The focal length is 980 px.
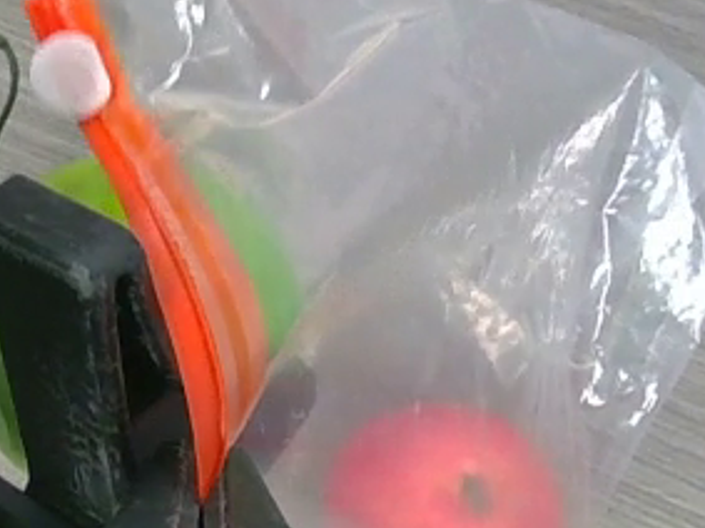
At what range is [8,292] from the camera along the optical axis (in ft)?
0.388

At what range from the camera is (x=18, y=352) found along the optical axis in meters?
0.124

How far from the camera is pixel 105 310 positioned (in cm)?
11.3

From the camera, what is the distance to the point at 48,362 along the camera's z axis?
0.400 ft

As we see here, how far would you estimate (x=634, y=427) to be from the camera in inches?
15.03

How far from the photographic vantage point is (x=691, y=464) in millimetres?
381

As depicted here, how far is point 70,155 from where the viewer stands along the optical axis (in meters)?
0.413

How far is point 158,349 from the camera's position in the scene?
13.0cm
